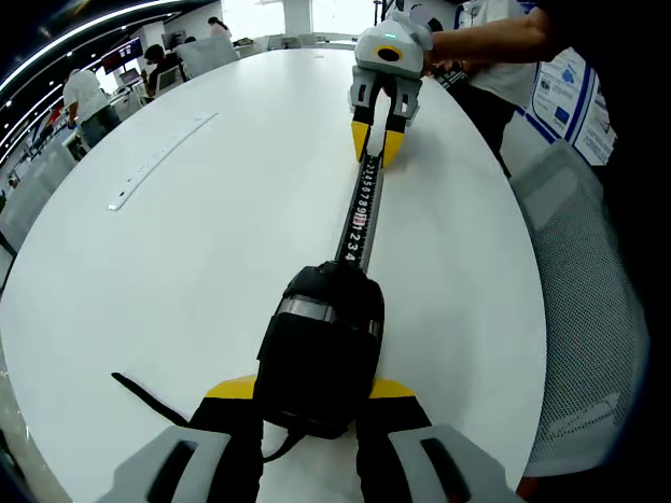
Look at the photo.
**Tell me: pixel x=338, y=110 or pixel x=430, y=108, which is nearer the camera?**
pixel x=338, y=110

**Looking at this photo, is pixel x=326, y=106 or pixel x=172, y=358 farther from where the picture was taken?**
pixel x=326, y=106

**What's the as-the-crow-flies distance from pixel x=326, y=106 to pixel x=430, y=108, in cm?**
26.7 cm

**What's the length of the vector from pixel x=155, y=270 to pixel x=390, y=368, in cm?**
23.0 cm

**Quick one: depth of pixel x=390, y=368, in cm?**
14.6 cm

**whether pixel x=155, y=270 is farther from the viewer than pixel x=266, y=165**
nope

